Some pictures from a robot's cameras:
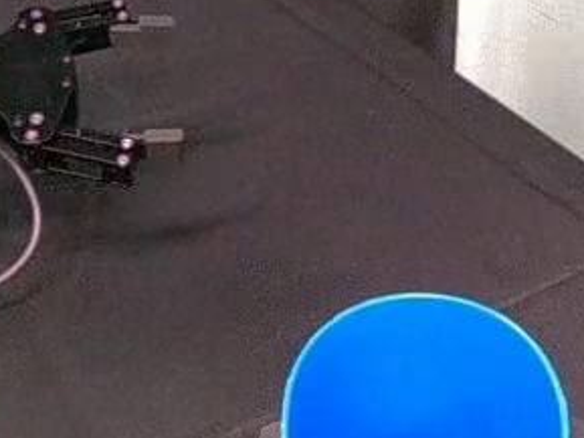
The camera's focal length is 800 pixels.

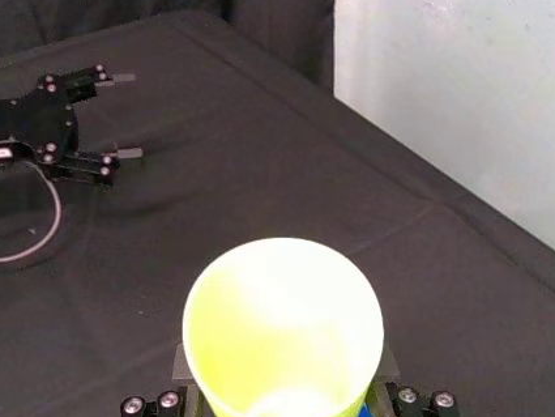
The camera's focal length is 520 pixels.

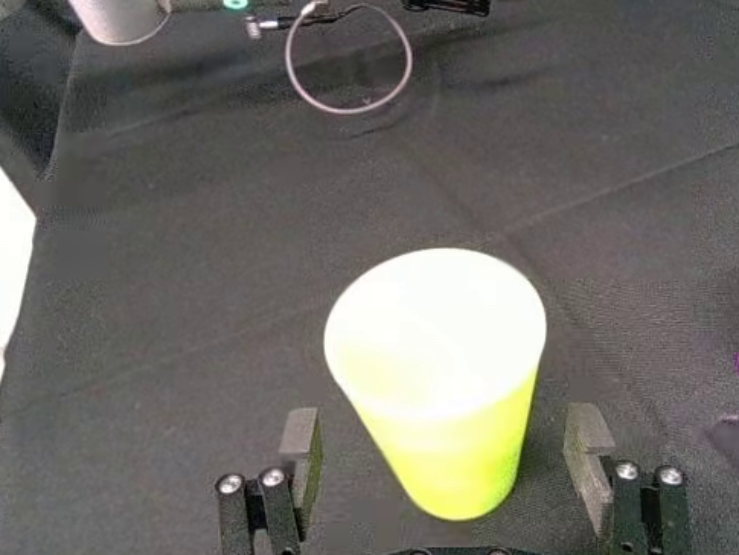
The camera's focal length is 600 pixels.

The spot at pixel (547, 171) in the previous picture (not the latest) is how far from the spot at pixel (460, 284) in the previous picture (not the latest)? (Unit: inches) approximately 16.0 in
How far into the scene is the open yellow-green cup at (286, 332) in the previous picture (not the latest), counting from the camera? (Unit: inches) approximately 7.2 in
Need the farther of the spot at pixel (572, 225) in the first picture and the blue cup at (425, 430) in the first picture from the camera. the spot at pixel (572, 225) in the first picture
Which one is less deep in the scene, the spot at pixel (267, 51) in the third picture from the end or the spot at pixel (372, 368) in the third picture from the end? the spot at pixel (372, 368) in the third picture from the end
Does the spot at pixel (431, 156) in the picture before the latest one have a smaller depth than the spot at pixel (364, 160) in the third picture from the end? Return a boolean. false
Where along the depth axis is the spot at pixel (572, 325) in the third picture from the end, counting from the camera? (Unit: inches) approximately 15.7 in
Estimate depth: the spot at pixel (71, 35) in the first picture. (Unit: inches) approximately 16.6 in
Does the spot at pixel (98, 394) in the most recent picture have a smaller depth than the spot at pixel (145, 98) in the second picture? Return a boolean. true
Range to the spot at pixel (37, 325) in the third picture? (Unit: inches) approximately 13.1 in
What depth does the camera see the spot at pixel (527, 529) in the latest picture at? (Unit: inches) approximately 8.1 in
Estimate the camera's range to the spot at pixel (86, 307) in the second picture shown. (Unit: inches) approximately 15.3 in
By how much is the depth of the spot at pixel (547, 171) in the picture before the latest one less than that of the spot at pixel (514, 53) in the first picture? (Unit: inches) 10.4 in
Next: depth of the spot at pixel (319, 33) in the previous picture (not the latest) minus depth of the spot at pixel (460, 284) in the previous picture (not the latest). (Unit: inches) approximately 18.9 in
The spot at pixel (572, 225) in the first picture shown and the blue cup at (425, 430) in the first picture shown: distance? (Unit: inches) approximately 12.1 in
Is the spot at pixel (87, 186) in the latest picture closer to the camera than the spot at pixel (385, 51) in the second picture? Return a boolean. true
